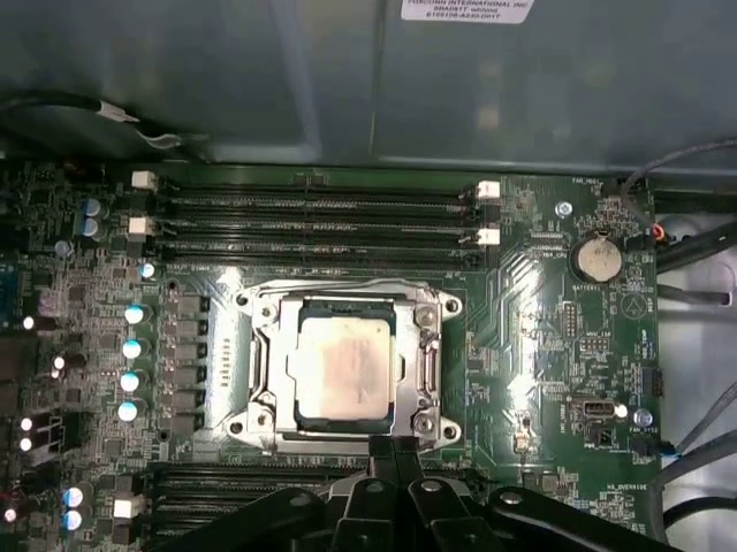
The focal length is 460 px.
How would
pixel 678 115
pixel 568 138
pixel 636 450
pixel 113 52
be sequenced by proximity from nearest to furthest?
pixel 113 52 < pixel 678 115 < pixel 568 138 < pixel 636 450

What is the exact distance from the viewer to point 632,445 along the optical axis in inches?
7.95

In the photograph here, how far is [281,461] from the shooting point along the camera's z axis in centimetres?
19.8

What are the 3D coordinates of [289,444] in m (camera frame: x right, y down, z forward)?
(-0.033, 0.071, 0.198)

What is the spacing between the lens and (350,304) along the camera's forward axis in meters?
0.20

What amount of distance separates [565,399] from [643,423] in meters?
0.04

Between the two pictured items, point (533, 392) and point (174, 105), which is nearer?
point (174, 105)

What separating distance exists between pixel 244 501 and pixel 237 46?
175 mm

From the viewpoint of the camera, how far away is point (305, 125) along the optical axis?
176mm

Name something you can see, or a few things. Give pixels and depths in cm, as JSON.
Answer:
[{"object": "green motherboard", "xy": [553, 346], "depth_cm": 20.6}]

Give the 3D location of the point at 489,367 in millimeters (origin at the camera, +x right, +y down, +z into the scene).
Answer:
(56, 39, 204)

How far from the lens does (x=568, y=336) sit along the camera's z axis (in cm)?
20.6

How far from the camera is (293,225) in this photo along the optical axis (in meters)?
0.21

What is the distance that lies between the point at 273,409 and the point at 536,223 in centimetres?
14.5

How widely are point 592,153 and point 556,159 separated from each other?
0.57 inches

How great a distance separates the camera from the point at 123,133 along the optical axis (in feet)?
0.60

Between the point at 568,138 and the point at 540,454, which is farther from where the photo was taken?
the point at 540,454

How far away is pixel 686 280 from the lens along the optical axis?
8.92 inches
